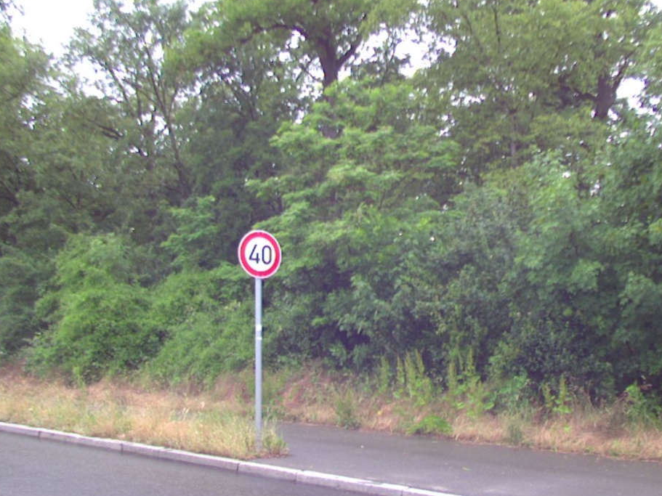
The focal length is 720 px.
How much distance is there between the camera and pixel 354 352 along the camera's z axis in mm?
14600

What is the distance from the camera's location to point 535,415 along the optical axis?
11453 mm

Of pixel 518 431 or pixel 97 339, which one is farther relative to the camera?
pixel 97 339

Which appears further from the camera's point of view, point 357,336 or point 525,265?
point 357,336

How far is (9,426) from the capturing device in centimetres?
1194

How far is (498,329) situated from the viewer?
1353cm

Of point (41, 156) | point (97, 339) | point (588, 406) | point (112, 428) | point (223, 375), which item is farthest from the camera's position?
point (41, 156)

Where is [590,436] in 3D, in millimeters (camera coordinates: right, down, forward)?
(3916, 2754, 10640)

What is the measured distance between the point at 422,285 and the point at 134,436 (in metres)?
6.23

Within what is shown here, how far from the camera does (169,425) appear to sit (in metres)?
10.0

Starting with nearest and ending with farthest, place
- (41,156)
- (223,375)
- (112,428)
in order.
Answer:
(112,428) → (223,375) → (41,156)

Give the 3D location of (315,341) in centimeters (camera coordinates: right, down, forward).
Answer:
(-37, 217, 1717)

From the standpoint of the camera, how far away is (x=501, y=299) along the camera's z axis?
43.1ft

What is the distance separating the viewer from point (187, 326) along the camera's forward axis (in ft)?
68.0

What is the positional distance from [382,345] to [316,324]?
1929 millimetres

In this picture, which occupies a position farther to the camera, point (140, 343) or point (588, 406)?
point (140, 343)

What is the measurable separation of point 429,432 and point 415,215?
21.9ft

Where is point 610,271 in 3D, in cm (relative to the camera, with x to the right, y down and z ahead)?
(478, 40, 1227)

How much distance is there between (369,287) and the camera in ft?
45.6

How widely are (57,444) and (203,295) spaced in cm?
887

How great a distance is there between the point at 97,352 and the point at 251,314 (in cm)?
484

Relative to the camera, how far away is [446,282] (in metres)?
14.7

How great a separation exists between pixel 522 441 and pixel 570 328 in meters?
2.34
